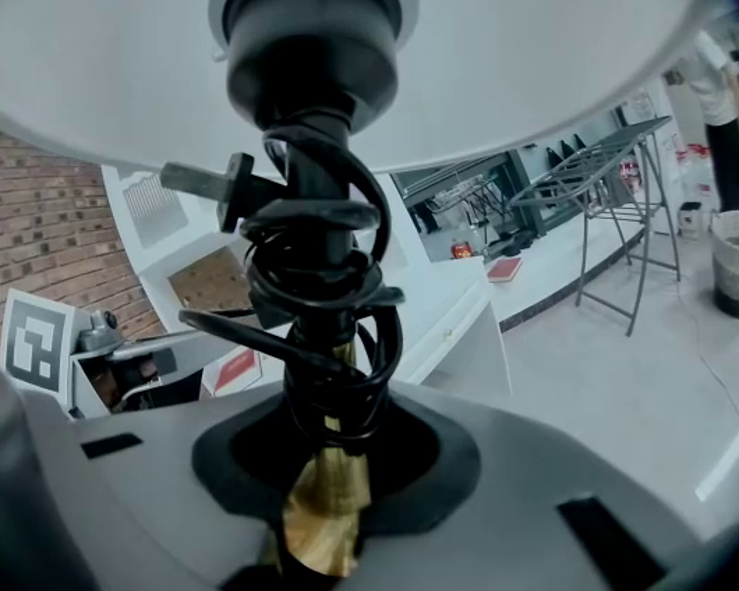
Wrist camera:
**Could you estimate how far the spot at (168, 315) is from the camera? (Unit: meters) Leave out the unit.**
0.525

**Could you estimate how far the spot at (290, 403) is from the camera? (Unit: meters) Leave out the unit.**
0.080

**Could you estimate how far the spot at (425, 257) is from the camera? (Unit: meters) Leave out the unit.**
1.141

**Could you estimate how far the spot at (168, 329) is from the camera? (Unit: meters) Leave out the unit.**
0.500

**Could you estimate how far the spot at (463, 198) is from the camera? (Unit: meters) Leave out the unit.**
1.564

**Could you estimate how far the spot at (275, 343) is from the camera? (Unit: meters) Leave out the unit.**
0.075

